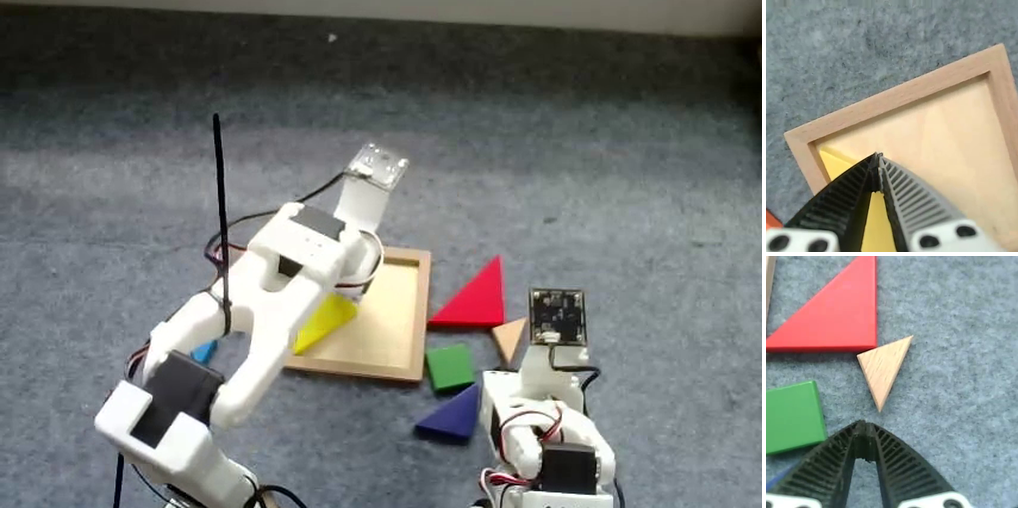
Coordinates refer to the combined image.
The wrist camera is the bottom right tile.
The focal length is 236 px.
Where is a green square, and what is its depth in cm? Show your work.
Position in the image: (788, 415)
Edge pixels: (781, 387), (795, 448)
Apparent span = sqrt((795 - 781)^2 + (448 - 387)^2) = 63 px
True span: about 3.4 cm
Distance from the camera = focal length * true span / apparent span = 236 * 3.4 / 63 = 12.7 cm
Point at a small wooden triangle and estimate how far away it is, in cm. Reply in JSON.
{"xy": [883, 368], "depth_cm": 13.1}
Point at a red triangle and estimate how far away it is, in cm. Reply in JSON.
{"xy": [839, 319], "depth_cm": 13.7}
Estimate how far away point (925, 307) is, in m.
0.15
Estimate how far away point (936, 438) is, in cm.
13.6
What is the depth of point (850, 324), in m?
0.14
